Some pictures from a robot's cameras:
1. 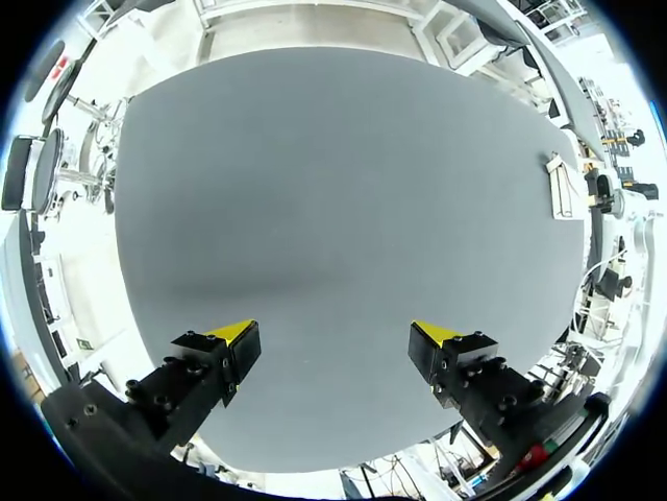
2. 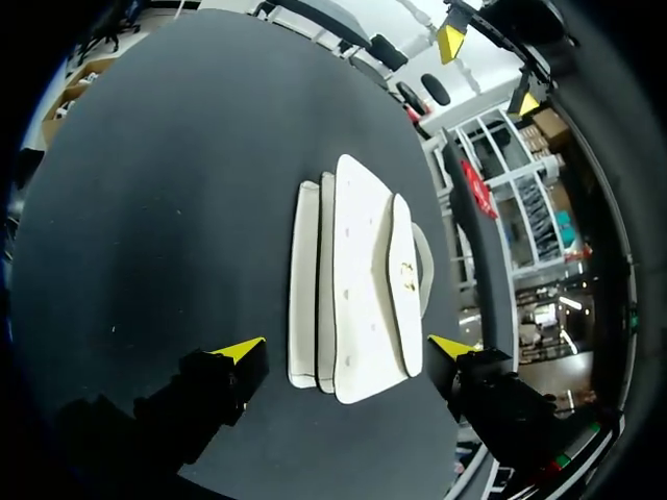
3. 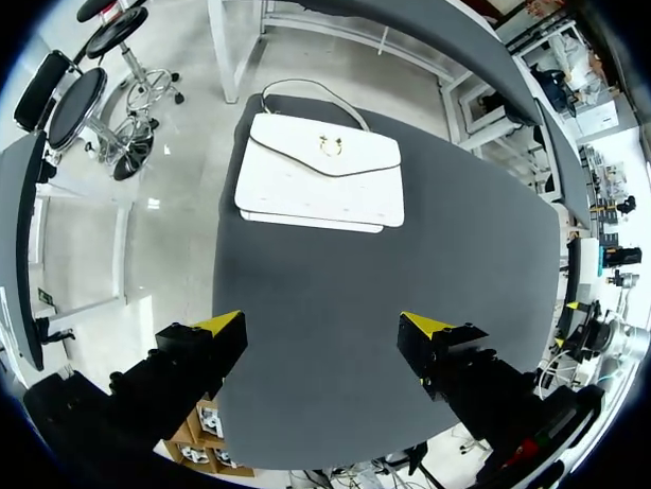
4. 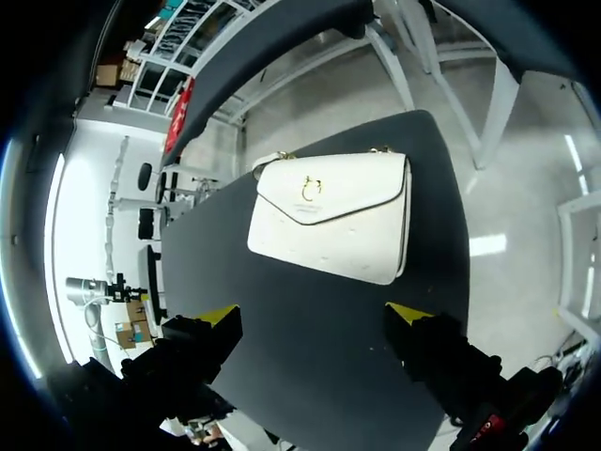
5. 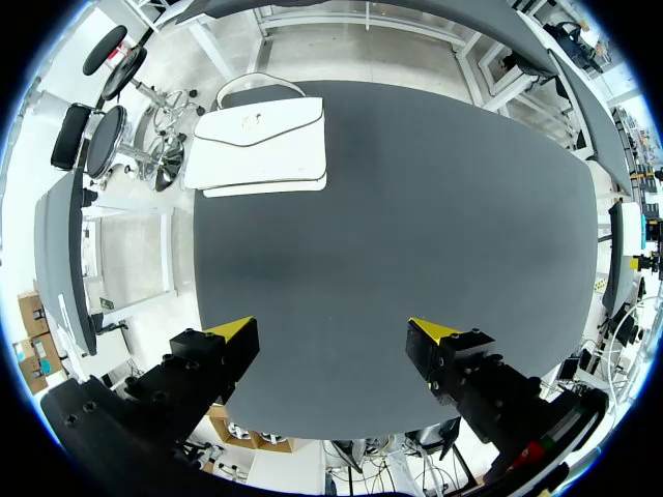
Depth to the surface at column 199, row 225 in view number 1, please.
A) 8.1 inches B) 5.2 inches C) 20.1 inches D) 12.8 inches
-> A)
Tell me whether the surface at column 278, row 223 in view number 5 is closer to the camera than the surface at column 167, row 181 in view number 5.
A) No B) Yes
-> B)
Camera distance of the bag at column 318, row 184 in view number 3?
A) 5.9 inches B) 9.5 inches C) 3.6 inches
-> B)
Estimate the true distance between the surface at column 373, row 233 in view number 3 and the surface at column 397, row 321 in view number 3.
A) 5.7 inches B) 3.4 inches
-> A)
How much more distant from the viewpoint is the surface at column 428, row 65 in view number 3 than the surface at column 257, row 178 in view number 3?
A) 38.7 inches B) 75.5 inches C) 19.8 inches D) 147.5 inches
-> A)
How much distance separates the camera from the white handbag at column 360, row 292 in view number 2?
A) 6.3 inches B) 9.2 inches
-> A)
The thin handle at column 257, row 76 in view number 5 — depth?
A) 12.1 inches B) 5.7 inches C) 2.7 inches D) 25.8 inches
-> A)
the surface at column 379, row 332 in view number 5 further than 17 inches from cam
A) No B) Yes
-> A)
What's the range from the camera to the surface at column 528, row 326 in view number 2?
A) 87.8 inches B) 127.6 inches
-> B)
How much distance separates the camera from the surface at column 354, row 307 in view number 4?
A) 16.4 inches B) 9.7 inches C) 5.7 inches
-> B)
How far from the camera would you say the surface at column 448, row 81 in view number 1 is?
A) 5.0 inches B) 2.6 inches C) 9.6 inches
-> C)
